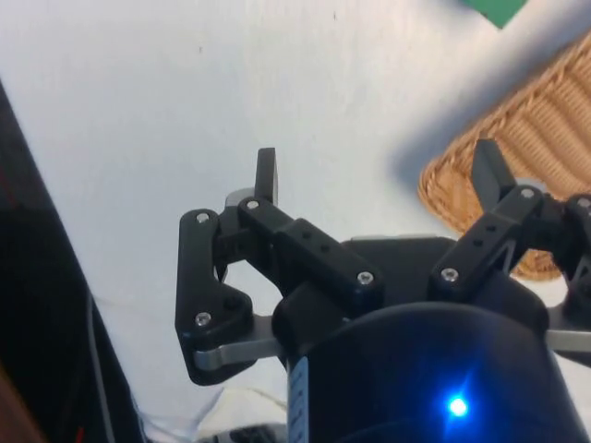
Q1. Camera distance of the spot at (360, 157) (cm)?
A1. 54.0 cm

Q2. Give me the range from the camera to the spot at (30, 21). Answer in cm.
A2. 45.9 cm

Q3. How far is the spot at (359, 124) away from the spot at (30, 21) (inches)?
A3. 11.4 in

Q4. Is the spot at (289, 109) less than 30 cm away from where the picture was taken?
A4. no

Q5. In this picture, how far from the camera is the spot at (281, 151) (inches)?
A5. 21.1 in

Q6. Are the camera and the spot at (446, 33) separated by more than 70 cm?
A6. no

